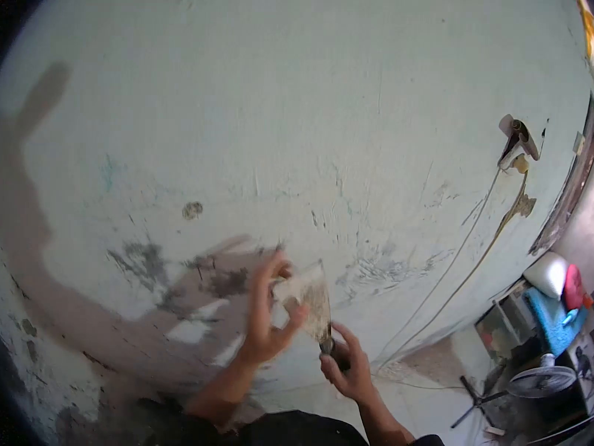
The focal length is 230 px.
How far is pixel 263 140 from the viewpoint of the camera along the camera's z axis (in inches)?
8.56

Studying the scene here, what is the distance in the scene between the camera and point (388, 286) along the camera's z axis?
45.2 centimetres

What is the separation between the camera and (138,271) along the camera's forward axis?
11.72 inches

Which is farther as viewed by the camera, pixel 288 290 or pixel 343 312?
pixel 343 312

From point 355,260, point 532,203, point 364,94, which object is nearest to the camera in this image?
point 364,94

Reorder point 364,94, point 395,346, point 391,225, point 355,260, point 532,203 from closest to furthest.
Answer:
point 364,94 → point 391,225 → point 355,260 → point 532,203 → point 395,346

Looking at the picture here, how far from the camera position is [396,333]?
72.1 cm

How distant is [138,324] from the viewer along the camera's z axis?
0.391 metres

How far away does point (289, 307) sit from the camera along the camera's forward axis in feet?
0.894

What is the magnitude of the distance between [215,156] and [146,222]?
13.1 centimetres

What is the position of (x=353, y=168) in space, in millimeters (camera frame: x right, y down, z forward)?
(66, -64, 255)

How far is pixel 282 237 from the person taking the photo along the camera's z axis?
1.001 feet

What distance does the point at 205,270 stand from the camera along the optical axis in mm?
323

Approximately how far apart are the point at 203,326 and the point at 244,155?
38.8 centimetres

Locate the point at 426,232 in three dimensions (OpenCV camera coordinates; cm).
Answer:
(22.9, 1.7, 35.9)

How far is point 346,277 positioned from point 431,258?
0.200 metres

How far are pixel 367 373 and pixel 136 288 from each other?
41.7cm

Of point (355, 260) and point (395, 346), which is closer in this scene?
point (355, 260)

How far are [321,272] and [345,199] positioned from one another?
0.324 ft

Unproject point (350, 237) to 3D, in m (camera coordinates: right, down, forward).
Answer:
(0.079, 0.021, 0.332)

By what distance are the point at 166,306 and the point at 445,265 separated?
2.041ft

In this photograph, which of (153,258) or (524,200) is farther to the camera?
(524,200)

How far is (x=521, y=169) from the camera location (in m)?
0.263
